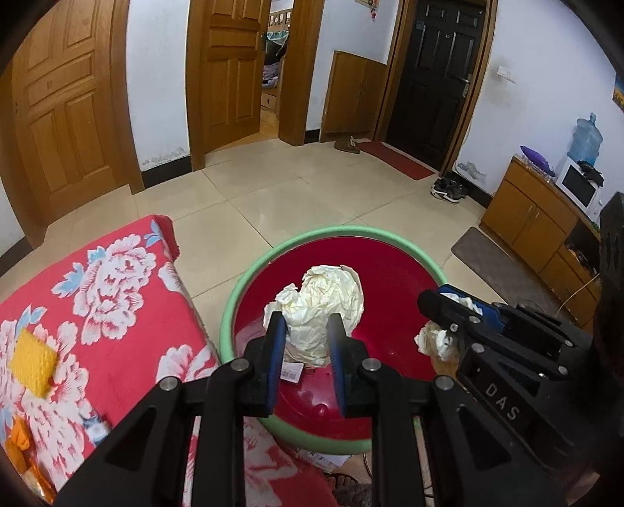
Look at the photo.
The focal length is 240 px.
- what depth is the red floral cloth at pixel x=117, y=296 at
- Close to 174 mm.
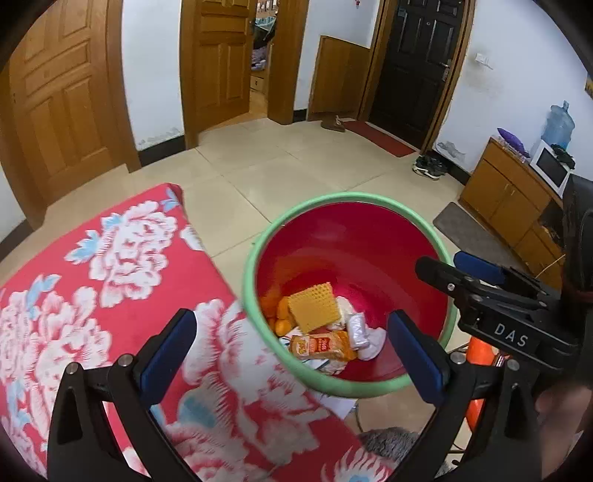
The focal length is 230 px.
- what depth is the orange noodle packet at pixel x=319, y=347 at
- Close to 348 mm.
